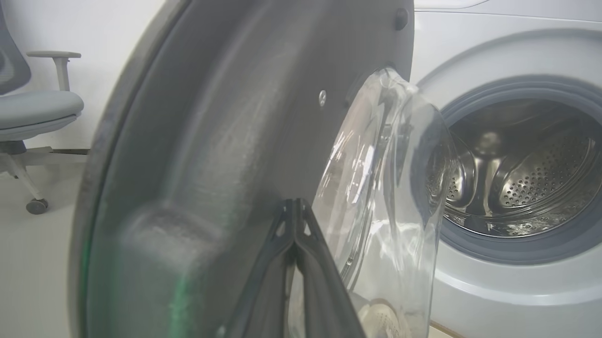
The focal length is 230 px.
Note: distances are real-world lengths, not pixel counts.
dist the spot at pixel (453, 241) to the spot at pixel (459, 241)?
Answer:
0.011 meters
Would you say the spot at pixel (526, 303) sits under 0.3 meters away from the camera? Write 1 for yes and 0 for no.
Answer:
0
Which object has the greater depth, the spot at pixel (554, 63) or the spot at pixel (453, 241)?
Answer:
The spot at pixel (453, 241)
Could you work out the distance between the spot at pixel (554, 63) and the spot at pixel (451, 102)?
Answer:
0.135 meters
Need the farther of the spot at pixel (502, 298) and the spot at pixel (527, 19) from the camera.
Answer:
The spot at pixel (502, 298)
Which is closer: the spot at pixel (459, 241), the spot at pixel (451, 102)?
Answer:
The spot at pixel (451, 102)
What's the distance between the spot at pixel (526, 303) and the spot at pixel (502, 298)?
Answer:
0.037 meters
